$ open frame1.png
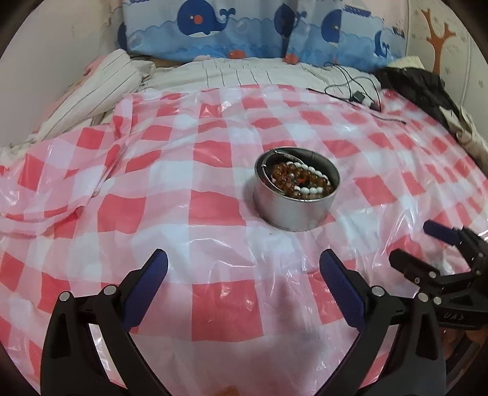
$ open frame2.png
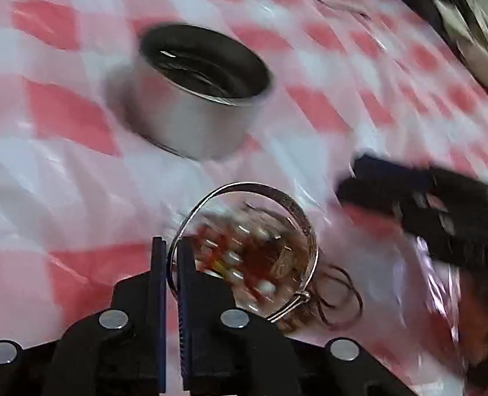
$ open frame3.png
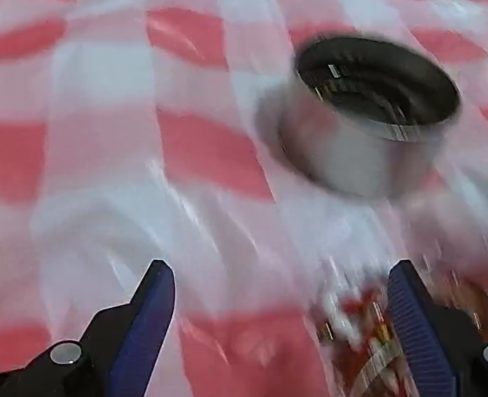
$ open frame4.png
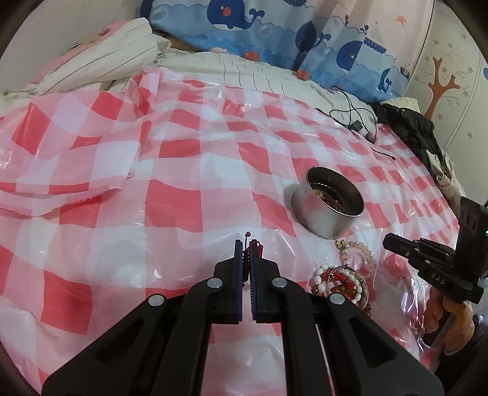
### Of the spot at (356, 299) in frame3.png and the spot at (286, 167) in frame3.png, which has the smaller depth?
It looks like the spot at (356, 299) in frame3.png is nearer.

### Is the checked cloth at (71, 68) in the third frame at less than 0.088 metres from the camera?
no

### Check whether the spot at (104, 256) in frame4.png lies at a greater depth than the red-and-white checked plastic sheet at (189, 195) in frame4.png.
no

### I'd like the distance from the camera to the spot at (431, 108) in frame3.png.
It's roughly 0.238 metres from the lens.

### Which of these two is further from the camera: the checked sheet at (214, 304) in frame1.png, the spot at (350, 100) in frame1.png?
It would be the spot at (350, 100) in frame1.png.

